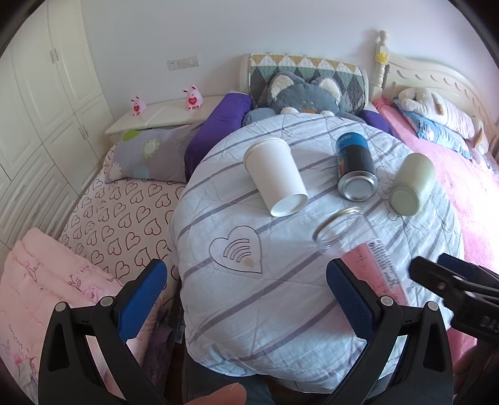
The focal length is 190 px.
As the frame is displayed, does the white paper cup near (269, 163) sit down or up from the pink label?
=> up
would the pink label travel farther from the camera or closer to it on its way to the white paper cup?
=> farther
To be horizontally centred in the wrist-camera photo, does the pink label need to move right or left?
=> left
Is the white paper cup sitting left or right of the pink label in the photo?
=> left
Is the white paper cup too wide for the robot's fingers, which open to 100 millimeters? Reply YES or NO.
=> NO
